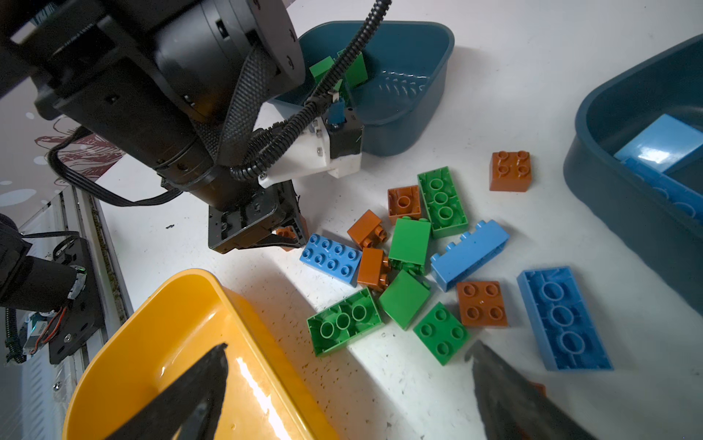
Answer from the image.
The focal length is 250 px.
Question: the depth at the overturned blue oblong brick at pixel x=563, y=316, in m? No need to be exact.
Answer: Approx. 0.18 m

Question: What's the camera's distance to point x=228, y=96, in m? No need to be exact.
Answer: Approx. 0.12 m

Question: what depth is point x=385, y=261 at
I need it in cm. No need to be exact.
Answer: Approx. 22 cm

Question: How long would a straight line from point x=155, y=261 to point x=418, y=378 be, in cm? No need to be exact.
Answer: Approx. 38 cm

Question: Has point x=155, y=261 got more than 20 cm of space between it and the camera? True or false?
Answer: True

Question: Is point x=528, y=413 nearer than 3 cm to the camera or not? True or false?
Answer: False

